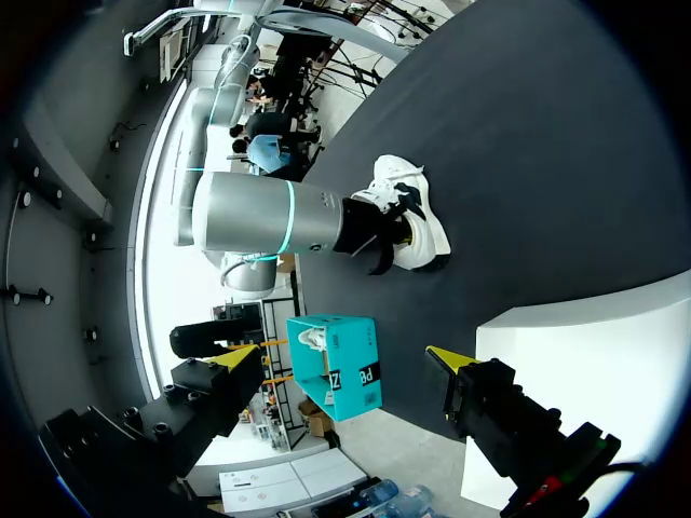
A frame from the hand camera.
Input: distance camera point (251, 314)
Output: Roughly 271.7 cm
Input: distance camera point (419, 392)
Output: Roughly 47.2 cm
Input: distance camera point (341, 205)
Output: Roughly 30.3 cm
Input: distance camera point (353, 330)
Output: Roughly 59.6 cm
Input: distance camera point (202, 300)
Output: Roughly 286.2 cm
